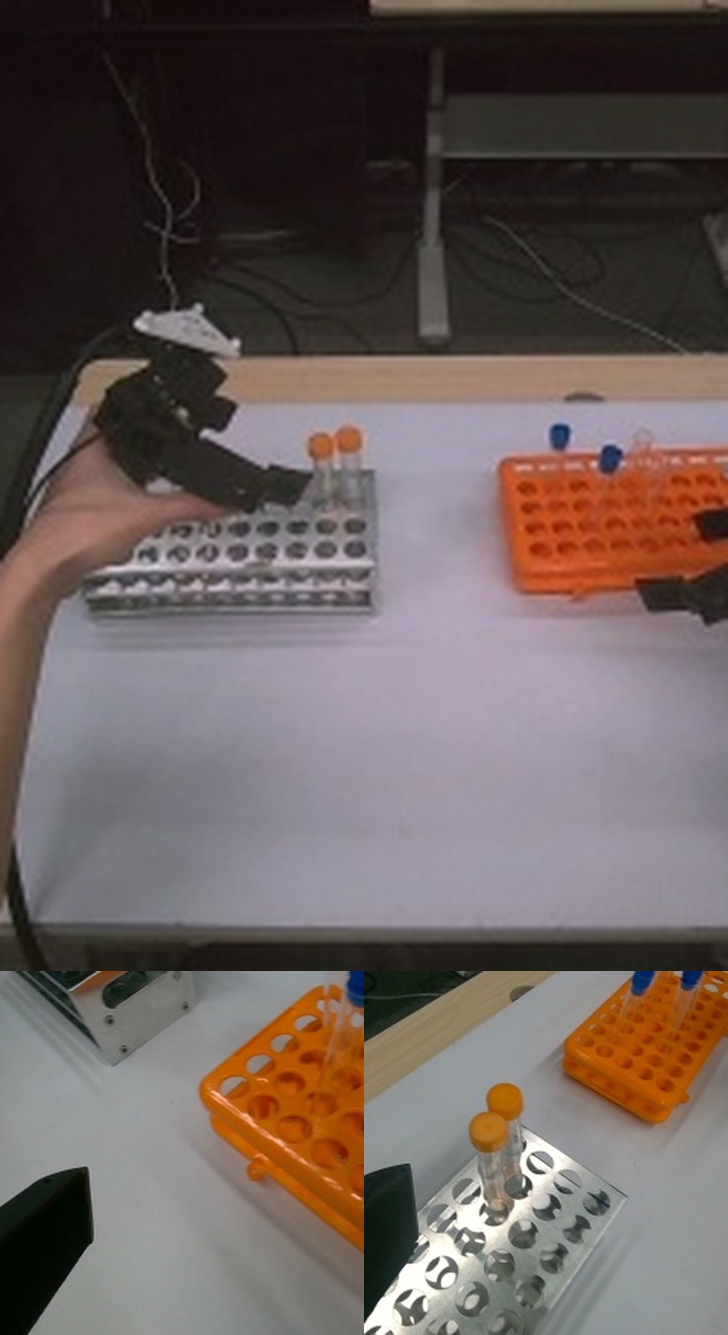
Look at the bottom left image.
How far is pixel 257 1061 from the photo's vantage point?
0.735ft

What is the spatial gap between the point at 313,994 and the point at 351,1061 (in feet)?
0.320

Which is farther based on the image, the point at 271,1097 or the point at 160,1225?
the point at 160,1225

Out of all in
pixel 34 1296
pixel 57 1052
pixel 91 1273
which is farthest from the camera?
pixel 57 1052

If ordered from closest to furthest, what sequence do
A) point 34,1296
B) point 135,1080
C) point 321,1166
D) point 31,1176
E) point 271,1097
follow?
point 34,1296
point 321,1166
point 271,1097
point 31,1176
point 135,1080

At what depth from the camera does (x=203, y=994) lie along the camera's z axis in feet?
1.040

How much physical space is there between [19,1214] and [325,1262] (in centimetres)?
16.3

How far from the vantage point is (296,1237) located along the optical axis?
0.188 metres

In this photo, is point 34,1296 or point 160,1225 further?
point 160,1225

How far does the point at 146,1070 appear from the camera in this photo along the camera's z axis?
285 mm

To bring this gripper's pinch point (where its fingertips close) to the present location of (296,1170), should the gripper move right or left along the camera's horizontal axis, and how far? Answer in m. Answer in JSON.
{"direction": "right", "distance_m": 0.038}

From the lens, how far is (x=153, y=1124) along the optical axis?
25.5 centimetres

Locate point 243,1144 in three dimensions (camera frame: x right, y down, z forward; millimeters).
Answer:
(38, -5, 201)

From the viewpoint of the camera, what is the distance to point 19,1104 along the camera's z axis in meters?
0.303

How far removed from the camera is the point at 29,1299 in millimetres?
70

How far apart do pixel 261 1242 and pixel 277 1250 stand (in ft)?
0.033

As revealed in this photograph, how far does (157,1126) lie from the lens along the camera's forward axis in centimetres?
25.3

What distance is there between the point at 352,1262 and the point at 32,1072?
0.307m

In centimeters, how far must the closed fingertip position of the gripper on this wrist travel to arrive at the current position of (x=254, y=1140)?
7.0

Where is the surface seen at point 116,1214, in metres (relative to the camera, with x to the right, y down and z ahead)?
(-0.043, 0.041, 0.226)

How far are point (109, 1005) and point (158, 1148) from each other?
0.118 meters

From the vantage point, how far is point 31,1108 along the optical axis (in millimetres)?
297

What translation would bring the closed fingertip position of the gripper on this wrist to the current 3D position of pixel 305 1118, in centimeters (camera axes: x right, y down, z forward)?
(4.6, -2.5, 5.9)

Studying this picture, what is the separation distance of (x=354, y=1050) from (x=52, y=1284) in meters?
0.141

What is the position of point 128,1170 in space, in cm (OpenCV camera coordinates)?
(-3.8, 1.2, 24.1)

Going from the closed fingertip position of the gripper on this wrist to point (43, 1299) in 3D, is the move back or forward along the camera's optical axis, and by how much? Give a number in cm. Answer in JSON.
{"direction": "back", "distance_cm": 3.7}

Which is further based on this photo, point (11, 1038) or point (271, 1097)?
point (11, 1038)
